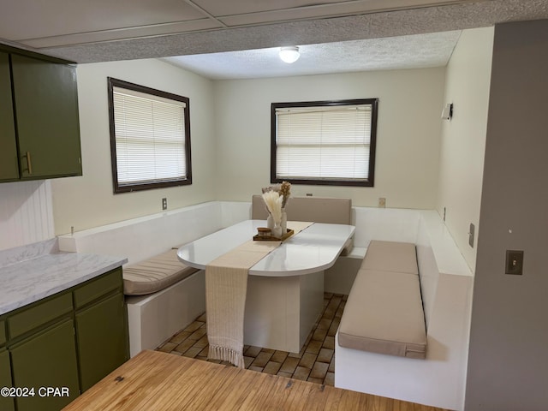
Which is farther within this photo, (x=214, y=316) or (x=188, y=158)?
(x=188, y=158)

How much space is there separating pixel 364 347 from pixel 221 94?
3812mm

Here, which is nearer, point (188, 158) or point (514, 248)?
point (514, 248)

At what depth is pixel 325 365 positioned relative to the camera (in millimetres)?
2584

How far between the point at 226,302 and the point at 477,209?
5.18 ft

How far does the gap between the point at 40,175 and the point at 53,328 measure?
89 cm

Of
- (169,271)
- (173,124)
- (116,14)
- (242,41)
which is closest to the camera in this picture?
(116,14)

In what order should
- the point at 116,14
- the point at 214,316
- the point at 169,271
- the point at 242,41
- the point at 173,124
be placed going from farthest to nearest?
the point at 173,124
the point at 169,271
the point at 214,316
the point at 242,41
the point at 116,14

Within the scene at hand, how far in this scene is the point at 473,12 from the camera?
1428 millimetres

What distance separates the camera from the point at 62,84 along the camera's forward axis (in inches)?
90.3

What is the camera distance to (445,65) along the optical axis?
388 cm

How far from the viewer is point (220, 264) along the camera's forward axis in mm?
2424

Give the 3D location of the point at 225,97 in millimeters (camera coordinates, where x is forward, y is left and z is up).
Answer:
(4820, 636, 1425)

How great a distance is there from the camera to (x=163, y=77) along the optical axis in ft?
12.4

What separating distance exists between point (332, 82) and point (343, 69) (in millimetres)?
244

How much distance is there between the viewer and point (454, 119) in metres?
2.83

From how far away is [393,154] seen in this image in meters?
4.24

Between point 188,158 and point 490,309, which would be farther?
point 188,158

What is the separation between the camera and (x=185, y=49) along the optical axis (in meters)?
2.05

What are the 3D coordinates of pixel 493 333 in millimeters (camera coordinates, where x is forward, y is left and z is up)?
(1708, -1024, -597)

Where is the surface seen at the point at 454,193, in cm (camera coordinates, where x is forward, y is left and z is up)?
(263, -129, 9)

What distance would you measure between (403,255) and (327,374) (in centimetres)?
144

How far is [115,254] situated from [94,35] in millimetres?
1732
